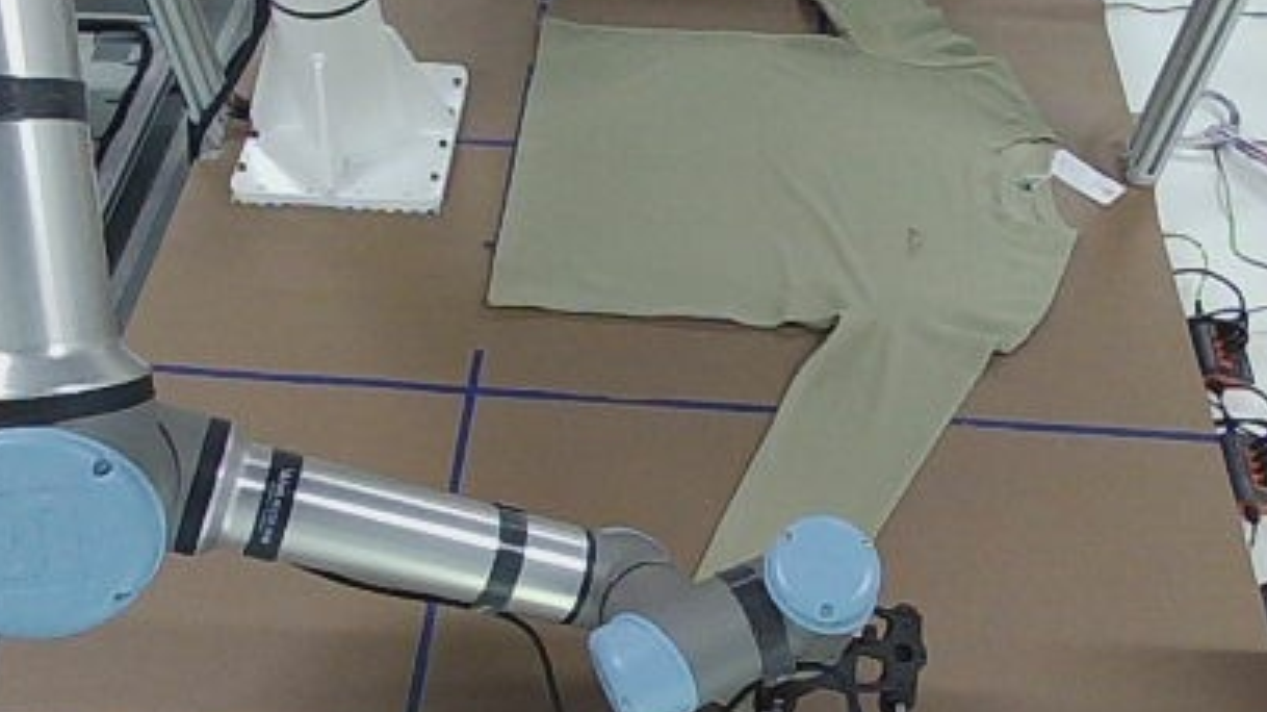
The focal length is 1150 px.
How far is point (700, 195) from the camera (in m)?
1.423
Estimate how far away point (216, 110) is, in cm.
143.3
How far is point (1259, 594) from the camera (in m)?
1.137
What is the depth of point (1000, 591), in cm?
111.6
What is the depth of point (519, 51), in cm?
158.5
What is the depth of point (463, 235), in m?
1.387
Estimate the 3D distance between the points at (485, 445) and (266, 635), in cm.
29.0
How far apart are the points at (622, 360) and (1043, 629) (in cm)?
51.3
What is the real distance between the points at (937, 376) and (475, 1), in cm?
87.6
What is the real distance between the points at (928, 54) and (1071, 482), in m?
0.690
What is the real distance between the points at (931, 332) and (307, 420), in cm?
69.2
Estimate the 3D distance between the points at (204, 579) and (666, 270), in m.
0.611
